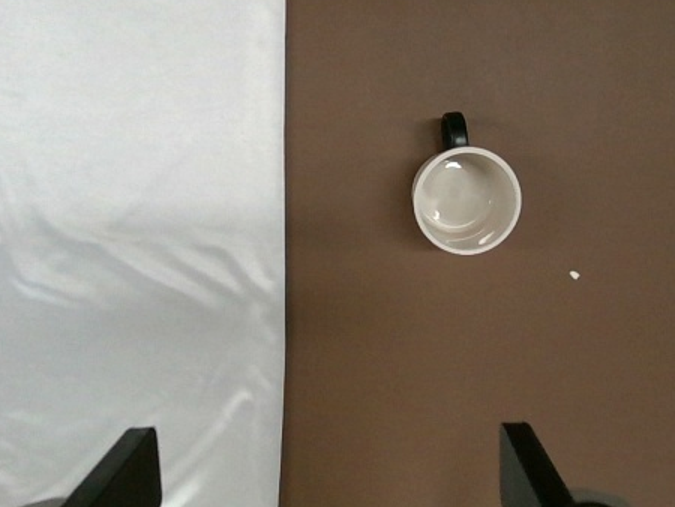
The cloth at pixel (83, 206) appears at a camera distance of 612 mm.
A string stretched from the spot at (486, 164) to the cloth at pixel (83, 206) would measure 414 mm.
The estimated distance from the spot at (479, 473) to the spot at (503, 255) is 245 mm.
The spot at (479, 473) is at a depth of 643 mm.
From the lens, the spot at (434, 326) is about 614 mm away.
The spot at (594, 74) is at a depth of 552 mm.
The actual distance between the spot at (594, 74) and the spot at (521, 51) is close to 77 mm.
